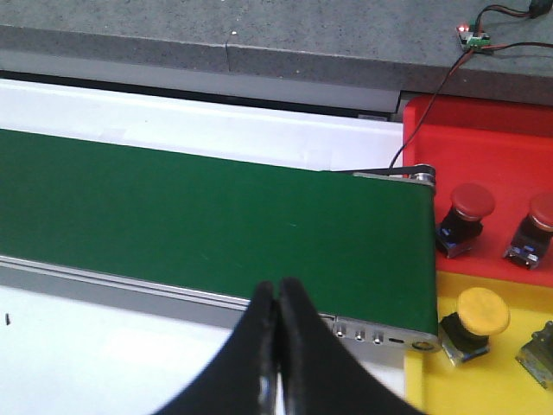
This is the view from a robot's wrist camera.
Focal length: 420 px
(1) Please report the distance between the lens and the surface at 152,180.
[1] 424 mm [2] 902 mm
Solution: 1
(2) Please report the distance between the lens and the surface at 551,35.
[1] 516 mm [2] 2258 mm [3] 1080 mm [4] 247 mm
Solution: 1
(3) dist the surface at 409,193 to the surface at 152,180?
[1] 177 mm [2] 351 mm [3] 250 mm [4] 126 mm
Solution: 3
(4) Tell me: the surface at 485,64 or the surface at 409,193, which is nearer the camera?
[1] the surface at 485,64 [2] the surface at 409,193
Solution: 2
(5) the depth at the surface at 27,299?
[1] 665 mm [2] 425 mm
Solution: 2
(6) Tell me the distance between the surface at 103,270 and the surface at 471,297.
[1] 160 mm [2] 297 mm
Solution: 2
